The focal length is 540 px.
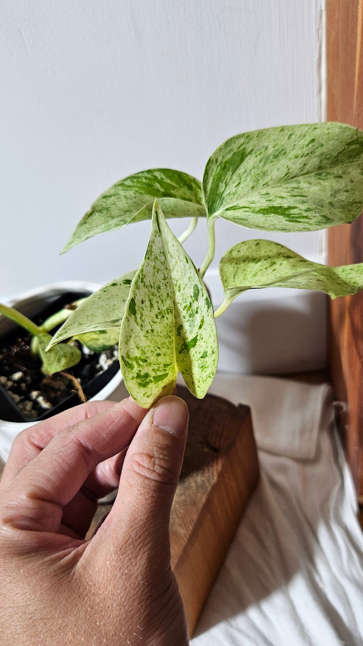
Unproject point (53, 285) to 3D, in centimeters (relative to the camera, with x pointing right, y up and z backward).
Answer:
(-15, 4, -65)

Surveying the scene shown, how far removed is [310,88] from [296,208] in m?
0.28

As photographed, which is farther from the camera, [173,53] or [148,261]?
[173,53]

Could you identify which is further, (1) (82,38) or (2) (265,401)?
(2) (265,401)

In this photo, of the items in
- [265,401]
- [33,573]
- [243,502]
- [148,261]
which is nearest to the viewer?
[148,261]

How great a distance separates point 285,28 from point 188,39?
10 cm

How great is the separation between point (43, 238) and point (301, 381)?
438mm

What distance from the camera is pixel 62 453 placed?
0.39 metres

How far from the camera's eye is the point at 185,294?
29 centimetres

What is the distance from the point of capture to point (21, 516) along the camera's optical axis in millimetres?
357

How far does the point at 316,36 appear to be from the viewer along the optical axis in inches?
21.7

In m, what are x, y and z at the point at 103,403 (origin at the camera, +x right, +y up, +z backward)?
(-0.07, -0.07, -0.47)

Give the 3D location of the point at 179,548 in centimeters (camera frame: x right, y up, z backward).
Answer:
(0, -23, -54)

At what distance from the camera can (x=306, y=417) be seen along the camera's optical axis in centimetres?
77

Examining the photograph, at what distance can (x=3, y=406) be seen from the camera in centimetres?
60

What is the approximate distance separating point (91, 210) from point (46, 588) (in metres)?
0.26

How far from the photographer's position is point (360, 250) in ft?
1.60

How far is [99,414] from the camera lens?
39 centimetres

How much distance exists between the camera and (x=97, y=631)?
326 millimetres

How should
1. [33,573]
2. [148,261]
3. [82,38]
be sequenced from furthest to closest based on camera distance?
[82,38]
[33,573]
[148,261]

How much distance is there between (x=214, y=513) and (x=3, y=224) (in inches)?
18.0

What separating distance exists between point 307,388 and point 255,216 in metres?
0.49

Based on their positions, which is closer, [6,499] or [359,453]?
[6,499]
